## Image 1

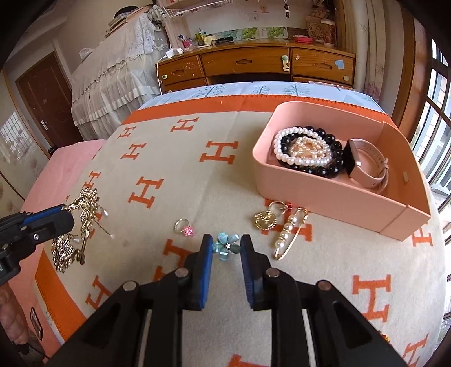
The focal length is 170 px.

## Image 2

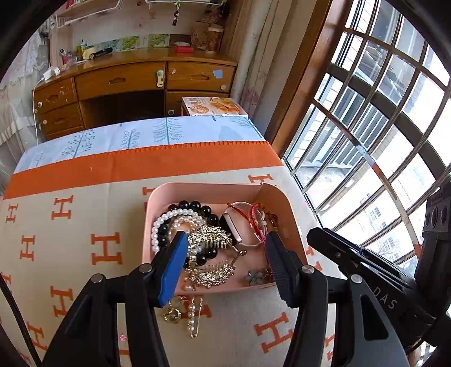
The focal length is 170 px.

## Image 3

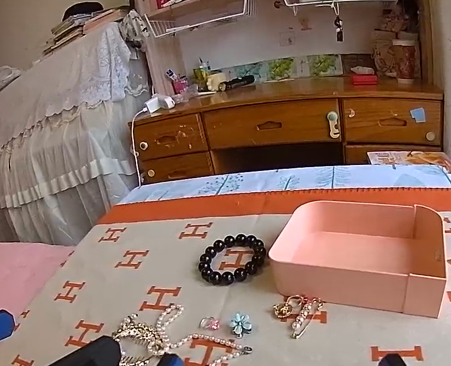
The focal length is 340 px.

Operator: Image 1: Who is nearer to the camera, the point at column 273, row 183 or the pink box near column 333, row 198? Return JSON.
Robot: {"result": "pink box near column 333, row 198"}
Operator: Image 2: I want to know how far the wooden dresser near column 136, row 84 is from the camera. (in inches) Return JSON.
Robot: {"result_in": 25.4}
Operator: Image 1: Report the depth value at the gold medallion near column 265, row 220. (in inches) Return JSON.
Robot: {"result_in": 5.9}
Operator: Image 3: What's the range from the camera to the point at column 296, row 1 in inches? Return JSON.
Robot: {"result_in": 47.1}
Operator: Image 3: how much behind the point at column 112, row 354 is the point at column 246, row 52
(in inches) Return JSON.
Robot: {"result_in": 58.2}
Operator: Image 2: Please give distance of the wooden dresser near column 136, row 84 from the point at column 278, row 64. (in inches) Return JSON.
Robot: {"result_in": 27.2}
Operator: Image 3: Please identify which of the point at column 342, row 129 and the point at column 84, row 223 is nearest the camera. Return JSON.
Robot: {"result": "point at column 342, row 129"}
